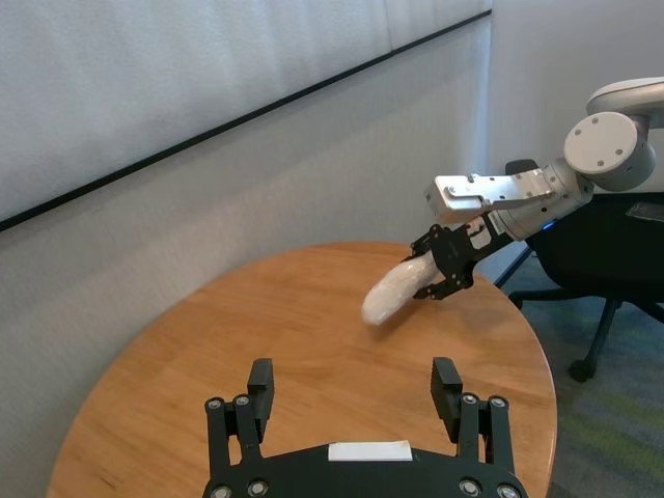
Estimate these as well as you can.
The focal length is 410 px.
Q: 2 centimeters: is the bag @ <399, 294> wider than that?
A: yes
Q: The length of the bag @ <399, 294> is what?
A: 11.6 centimeters
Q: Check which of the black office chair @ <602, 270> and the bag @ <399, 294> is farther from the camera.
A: the black office chair
